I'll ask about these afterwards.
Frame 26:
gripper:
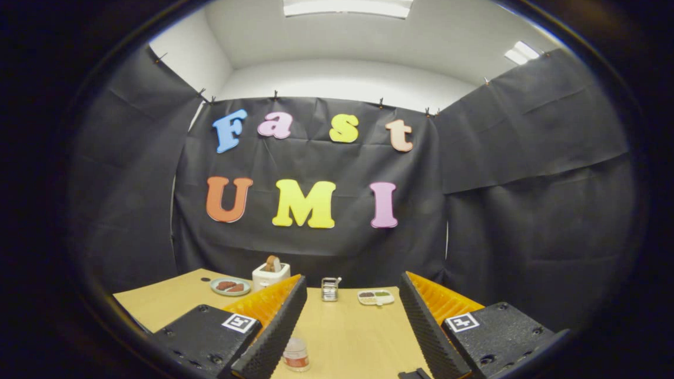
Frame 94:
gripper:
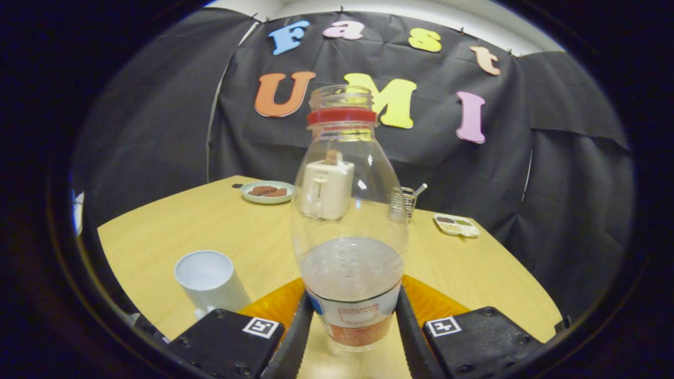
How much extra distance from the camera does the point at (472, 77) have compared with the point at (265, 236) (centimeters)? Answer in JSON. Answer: {"result_cm": 26.5}
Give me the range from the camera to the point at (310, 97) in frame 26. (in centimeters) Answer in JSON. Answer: {"result_cm": 140.8}
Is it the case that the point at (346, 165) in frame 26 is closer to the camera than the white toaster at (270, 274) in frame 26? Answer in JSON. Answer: {"result": false}
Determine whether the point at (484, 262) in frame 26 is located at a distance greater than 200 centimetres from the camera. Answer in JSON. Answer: {"result": false}
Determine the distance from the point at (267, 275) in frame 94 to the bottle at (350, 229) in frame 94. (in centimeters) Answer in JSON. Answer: {"result_cm": 25.5}
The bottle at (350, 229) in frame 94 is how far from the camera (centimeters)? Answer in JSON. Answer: {"result_cm": 8.4}
